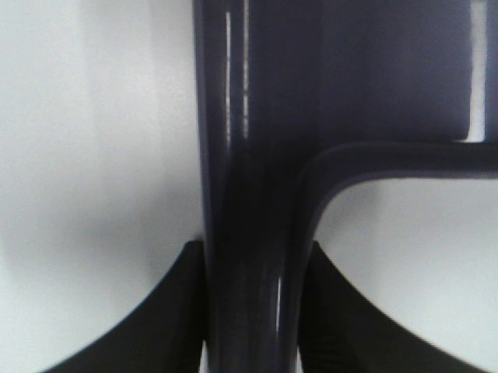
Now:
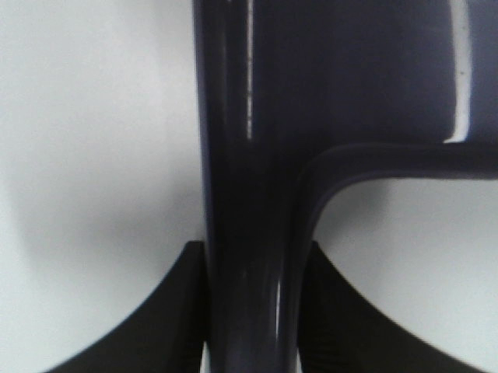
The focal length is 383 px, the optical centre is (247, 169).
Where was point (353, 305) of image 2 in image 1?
on the gripper
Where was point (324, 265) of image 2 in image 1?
on the gripper
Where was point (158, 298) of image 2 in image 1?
on the gripper
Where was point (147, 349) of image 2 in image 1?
on the gripper
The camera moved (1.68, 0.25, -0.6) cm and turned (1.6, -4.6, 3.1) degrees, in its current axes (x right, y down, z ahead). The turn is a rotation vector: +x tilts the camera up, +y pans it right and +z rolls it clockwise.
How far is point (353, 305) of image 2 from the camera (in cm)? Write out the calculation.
Same point in image 1: it moves with the camera, so can't triangulate
Estimated depth: about 8.2 cm
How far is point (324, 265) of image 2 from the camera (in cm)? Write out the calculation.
Same point in image 1: it moves with the camera, so can't triangulate
Estimated depth: about 10.0 cm
